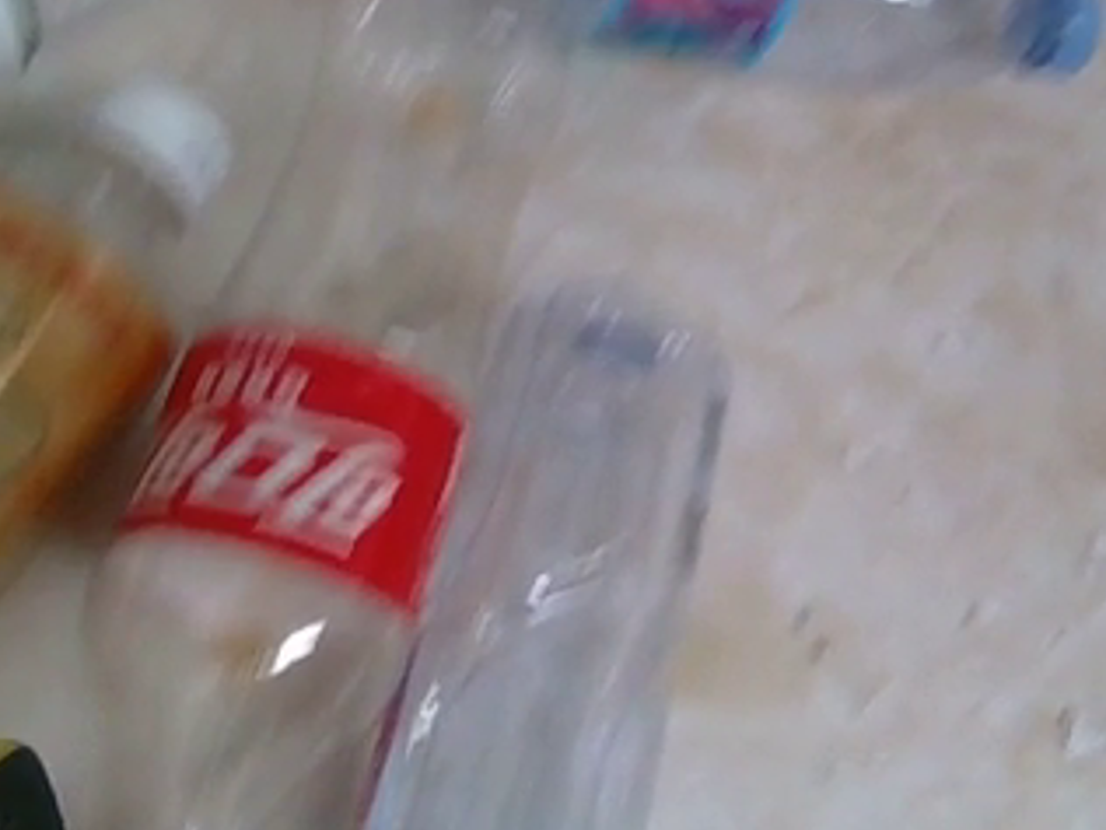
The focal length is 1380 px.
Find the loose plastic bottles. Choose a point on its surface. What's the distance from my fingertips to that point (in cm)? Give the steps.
Where the fingertips would meet: at (730, 819), depth ≈ 9.4 cm
Loose plastic bottles: at (533, 656), depth ≈ 28.2 cm
Forward = object depth - fingertip depth = 28.2 - 9.4 = 18.8 cm
Right of the fingertips ≈ -3.9 cm
Down from the fingertips ≈ 3.5 cm
Total distance = sqrt(forward^2 + right^2 + down^2) = sqrt(18.8^2 + (-3.9)^2 + 3.5^2) = 19.5 cm
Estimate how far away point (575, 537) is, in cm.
29.6
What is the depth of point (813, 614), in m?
0.355
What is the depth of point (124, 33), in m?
0.343
